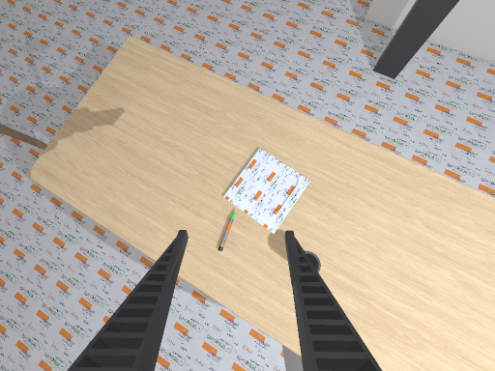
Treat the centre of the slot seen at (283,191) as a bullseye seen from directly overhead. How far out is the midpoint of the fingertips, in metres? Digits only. 0.117
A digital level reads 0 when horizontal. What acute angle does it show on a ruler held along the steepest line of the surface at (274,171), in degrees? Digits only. 0
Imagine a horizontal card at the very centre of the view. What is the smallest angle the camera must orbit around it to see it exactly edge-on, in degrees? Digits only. 77
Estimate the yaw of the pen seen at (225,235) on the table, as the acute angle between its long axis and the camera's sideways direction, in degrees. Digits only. 70
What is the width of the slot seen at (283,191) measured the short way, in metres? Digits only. 0.036
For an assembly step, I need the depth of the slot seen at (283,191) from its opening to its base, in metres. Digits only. 0.004
